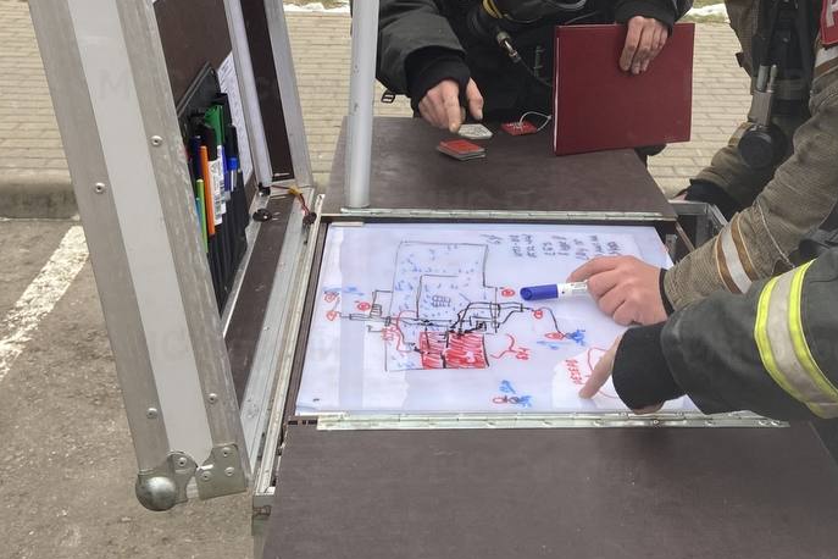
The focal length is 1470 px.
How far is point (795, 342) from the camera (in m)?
1.39
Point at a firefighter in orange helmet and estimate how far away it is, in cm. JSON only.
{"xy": [775, 11], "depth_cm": 199.1}
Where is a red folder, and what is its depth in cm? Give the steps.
Pixel: (619, 92)
Endpoints: (554, 93), (692, 88)
Span in the image = √((692 - 554)² + (93 - 88)²) = 138 px
True span ≈ 22.9 cm
Depth = focal length · true span / span in the image = 1470 · 22.9 / 138 = 243.9 cm
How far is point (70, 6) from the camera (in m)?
1.38
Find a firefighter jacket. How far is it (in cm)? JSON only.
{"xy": [816, 99], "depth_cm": 178.5}
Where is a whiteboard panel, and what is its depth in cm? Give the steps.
Pixel: (459, 320)
Endpoints: (309, 338), (669, 260)
Span in the image = √((669 - 309)² + (338 - 260)²) = 368 px
True span ≈ 44.9 cm
Depth = focal length · true span / span in the image = 1470 · 44.9 / 368 = 179.4 cm
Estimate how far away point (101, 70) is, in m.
1.40
